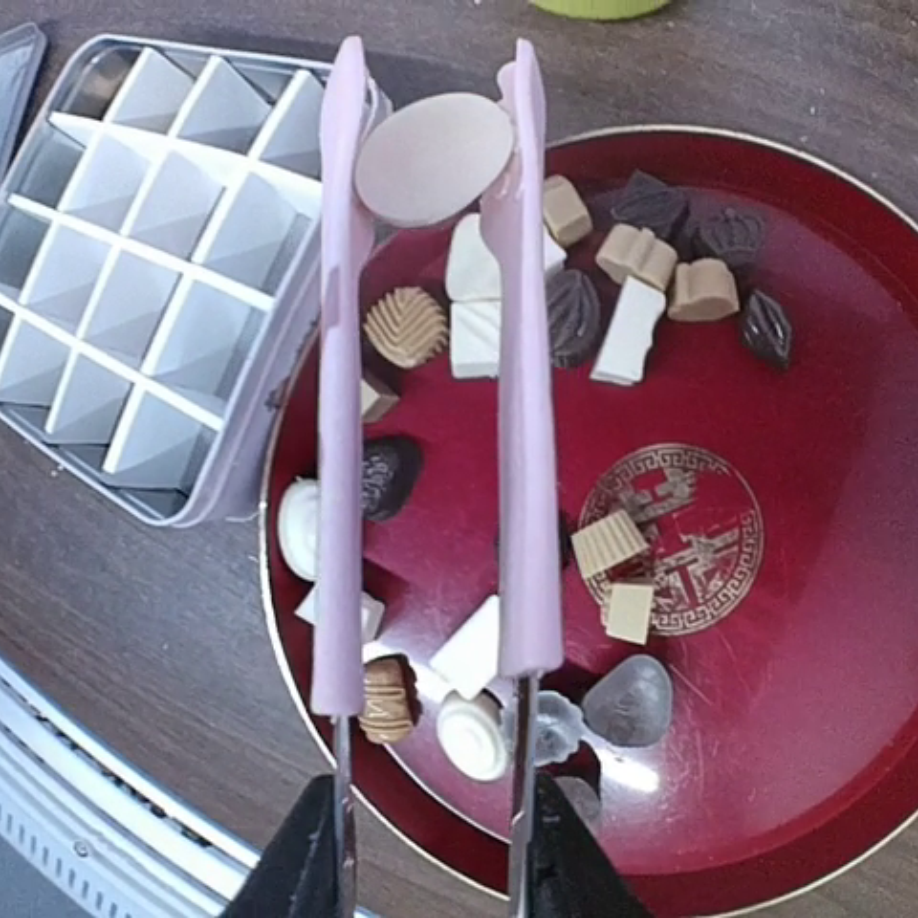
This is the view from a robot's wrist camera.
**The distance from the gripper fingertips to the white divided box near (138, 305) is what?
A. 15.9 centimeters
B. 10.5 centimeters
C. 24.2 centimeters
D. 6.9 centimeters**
C. 24.2 centimeters

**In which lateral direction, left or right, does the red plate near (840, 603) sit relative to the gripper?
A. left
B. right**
B. right

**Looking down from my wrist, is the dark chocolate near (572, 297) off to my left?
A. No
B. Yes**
A. No

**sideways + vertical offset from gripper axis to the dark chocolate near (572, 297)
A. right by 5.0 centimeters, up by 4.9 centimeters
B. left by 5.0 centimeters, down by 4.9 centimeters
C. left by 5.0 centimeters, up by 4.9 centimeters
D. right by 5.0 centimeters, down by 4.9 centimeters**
A. right by 5.0 centimeters, up by 4.9 centimeters

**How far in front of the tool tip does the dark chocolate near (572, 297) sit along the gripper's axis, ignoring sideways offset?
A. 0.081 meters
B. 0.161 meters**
B. 0.161 meters

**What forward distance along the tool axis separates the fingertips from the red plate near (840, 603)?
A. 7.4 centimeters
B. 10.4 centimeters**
B. 10.4 centimeters

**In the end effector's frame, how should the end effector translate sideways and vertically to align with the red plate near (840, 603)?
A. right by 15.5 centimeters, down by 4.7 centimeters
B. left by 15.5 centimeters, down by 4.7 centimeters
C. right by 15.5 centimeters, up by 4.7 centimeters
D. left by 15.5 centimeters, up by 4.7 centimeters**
A. right by 15.5 centimeters, down by 4.7 centimeters

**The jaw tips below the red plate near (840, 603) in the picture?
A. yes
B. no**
A. yes

